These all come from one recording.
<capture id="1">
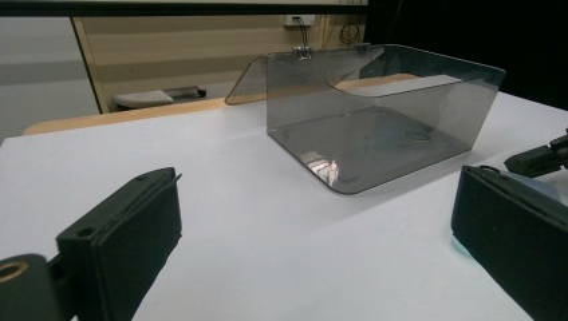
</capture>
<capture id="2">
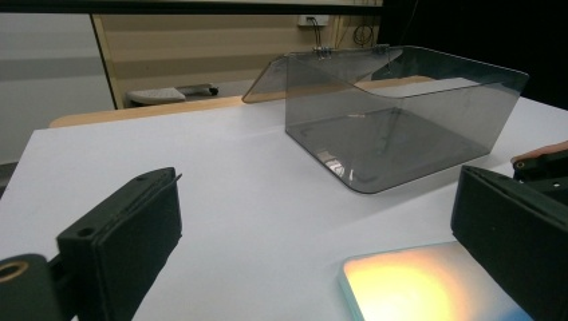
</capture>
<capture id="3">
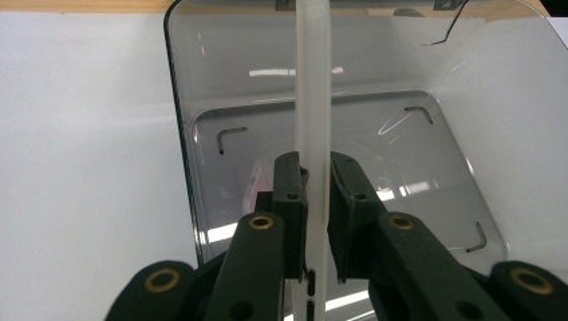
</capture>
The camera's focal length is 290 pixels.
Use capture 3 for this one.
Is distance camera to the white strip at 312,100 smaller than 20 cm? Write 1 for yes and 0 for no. 1
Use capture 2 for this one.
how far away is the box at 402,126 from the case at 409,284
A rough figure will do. I'd say 12 cm.
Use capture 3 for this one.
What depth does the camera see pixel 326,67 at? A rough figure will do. Estimated at 9 cm.
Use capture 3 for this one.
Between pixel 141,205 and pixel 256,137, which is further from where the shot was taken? It would be pixel 256,137.
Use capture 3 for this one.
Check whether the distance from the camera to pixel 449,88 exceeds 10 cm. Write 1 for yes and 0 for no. 1
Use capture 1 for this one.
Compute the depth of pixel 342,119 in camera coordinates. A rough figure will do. Somewhere near 24 cm.
